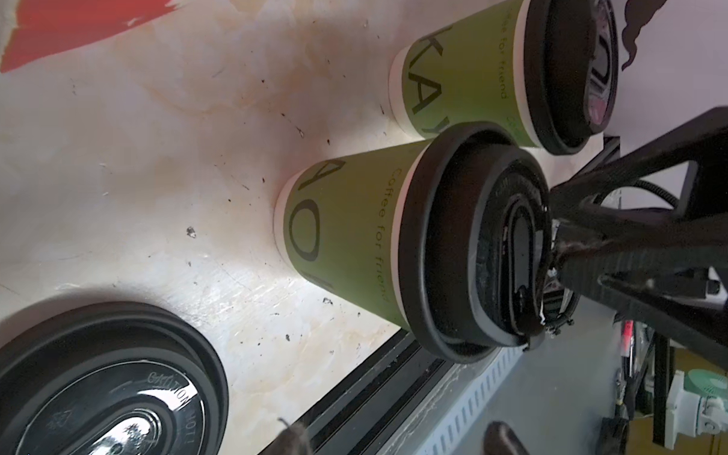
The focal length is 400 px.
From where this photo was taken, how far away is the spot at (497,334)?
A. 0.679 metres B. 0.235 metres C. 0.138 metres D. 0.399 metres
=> C
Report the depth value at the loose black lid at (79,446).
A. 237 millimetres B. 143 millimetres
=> B
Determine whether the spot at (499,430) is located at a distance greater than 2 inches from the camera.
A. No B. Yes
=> B
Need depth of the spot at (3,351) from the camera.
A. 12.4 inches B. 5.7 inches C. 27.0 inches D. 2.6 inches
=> B
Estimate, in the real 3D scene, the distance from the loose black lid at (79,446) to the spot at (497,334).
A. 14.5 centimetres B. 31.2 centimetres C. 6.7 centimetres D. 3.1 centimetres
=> A
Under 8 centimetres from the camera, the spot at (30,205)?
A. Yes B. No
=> B
